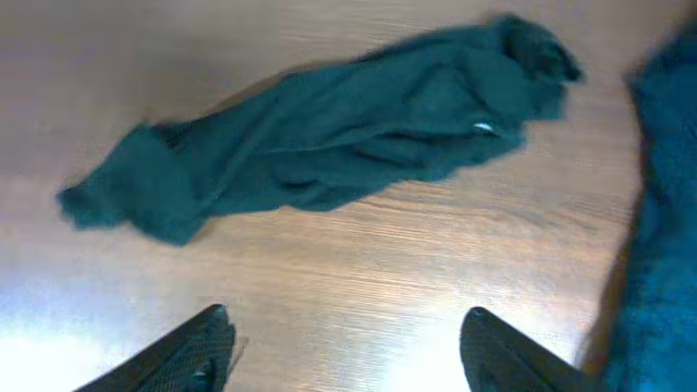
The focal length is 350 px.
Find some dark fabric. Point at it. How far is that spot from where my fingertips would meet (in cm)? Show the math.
Where the fingertips would meet: pixel (344, 324), depth ≈ 9.5 cm
Dark fabric: pixel (410, 113), depth ≈ 34.1 cm
Ahead = object depth − fingertip depth = 34.1 − 9.5 = 24.6 cm
Right of the fingertips ≈ 6.2 cm
Down from the fingertips ≈ -11.3 cm
Straight-line distance = √(ahead² + right² + down²) = √(24.6² + 6.2² + (-11.3)²) = 27.8 cm
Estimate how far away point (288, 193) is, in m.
0.33
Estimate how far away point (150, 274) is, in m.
0.34
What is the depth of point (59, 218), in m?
0.34
